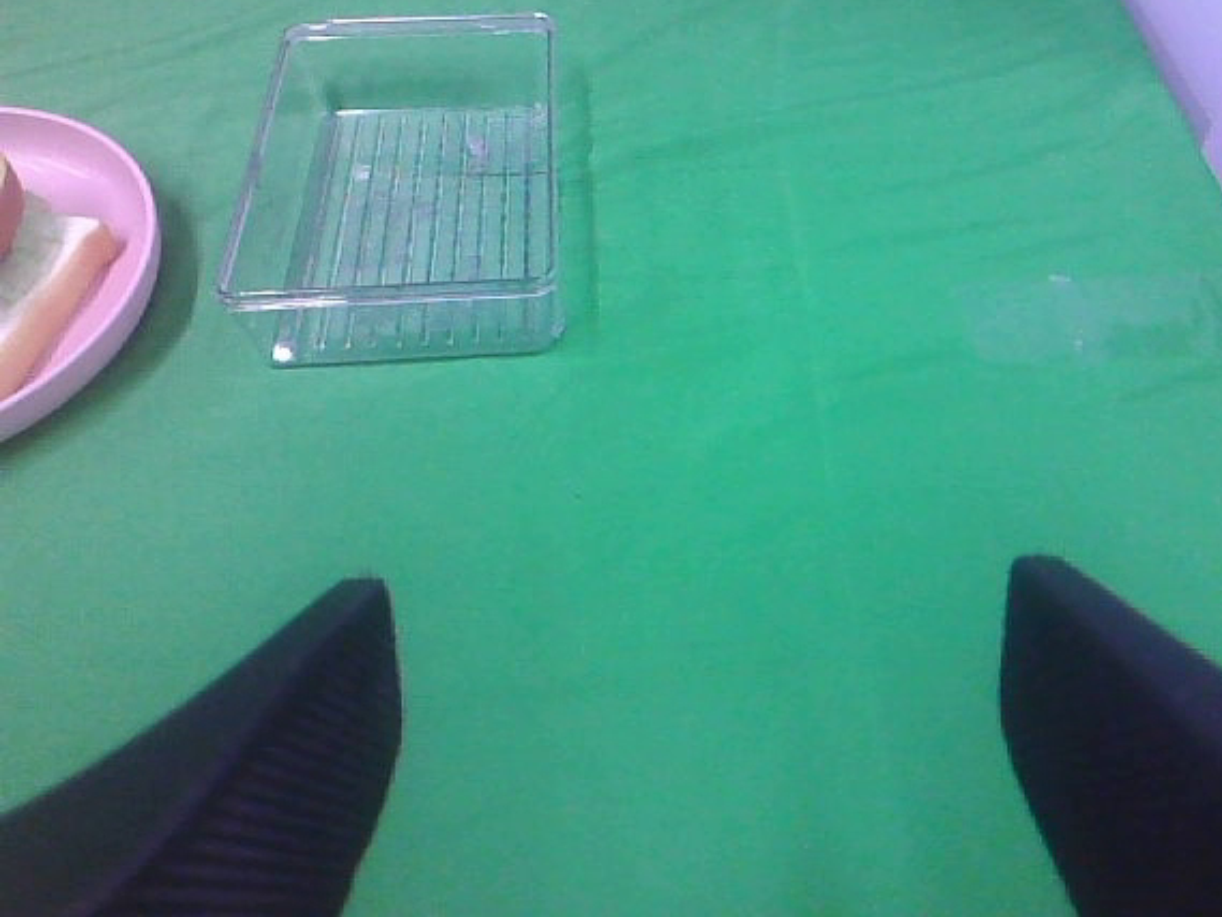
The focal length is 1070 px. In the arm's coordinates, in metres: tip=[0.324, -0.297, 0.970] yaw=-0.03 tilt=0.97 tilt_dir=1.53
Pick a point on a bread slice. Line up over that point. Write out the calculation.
Bread slice: at (59, 256)
Where the gripper would land: below the image
Error right in the image ≈ -0.258 m
Error up in the image ≈ 0.261 m
Image right, in the arm's axes = (cos(yaw), sin(yaw)) = (cos(-0.03), sin(-0.03)) = (1.000, -0.030)
Image up, in the arm's axes = (-sin(yaw), cos(yaw)) = (0.030, 1.000)
Move = error right × image right + error up × image up = -0.258 × (1.000, -0.030) + 0.261 × (0.030, 1.000) = (-0.250, 0.269) m
Goal = tip + move = (0.324, -0.297) + (-0.250, 0.269) = (0.074, -0.028) m
Distance to move = √((-0.250)² + 0.269²) = 0.367 m
Lined up to begin with (within 0.02 m)? 0.367 ≥ 0.02, so no
